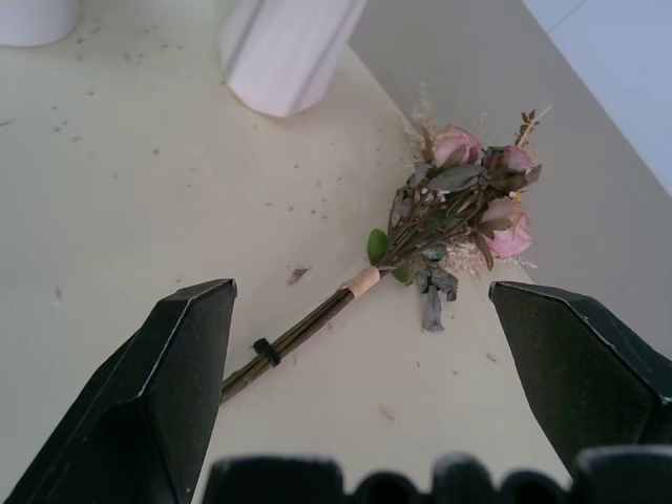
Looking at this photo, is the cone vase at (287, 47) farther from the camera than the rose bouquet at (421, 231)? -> no
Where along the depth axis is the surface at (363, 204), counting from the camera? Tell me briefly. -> Maybe 32.9 cm.
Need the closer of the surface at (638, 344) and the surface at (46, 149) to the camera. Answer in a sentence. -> The surface at (638, 344) is nearer the lens.
